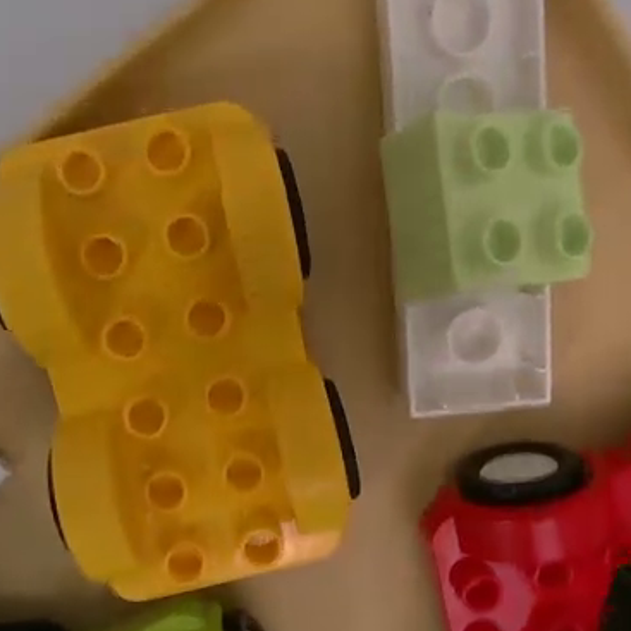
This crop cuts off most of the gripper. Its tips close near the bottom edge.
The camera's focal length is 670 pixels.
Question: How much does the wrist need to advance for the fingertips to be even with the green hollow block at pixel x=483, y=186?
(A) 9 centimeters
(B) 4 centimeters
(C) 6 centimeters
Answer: (C) 6 centimeters

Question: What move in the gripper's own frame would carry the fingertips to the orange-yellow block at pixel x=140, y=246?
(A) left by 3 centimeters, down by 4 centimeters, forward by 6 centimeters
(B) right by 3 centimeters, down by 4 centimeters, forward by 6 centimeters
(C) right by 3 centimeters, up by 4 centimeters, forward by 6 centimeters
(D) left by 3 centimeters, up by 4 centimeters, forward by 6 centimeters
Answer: (D) left by 3 centimeters, up by 4 centimeters, forward by 6 centimeters

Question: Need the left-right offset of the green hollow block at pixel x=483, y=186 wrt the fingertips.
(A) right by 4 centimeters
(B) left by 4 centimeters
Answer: (A) right by 4 centimeters

